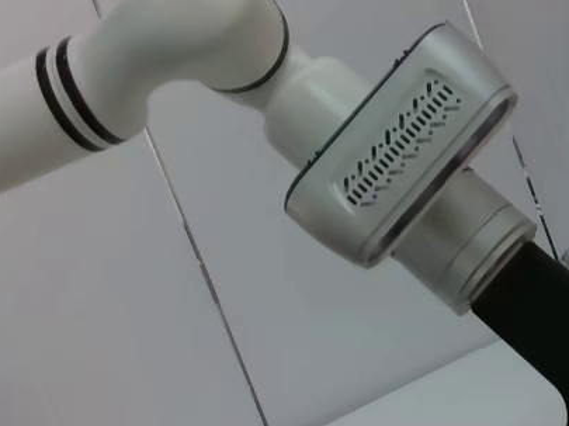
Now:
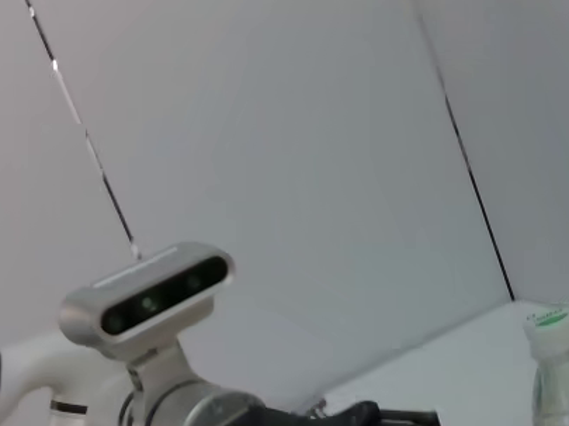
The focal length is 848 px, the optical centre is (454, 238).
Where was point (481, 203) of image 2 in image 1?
[536, 203]
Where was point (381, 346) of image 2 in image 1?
[439, 348]
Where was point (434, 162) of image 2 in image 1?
[488, 160]
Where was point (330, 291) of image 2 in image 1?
[387, 289]
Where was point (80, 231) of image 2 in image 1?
[138, 219]
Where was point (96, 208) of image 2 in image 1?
[153, 196]
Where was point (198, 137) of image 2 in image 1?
[255, 128]
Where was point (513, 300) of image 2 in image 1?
out of view
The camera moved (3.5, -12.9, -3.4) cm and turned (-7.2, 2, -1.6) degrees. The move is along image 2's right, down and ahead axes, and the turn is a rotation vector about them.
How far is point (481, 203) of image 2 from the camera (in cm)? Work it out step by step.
Same point in image 1: (536, 203)
Lens distortion: small
Without the rotation = (536, 203) rotated by (7.2, -2, 1.6) degrees = (510, 97)
Disparity in y = 97 - 203 = -106 px
Pixels from centre = 97 - 238 = -141 px
Depth = (focal length · move down - pixels from centre · move ahead) / disparity = (848 · (-12.9) - (-141) · (-3.4)) / (-106) = (-10939.2 - 479.4) / (-106) = -11418.6 / (-106) = 107.7 cm
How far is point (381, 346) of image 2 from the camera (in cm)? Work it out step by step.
Same point in image 1: (439, 348)
Lens distortion: small
Without the rotation = (439, 348) rotated by (7.2, -2, 1.6) degrees = (408, 240)
Disparity in y = 240 - 346 = -106 px
Pixels from centre = 240 - 238 = 2 px
Depth = (focal length · move down - pixels from centre · move ahead) / disparity = (848 · (-12.9) - 2 · (-3.4)) / (-106) = (-10939.2 - (-6.8)) / (-106) = -10932.4 / (-106) = 103.1 cm
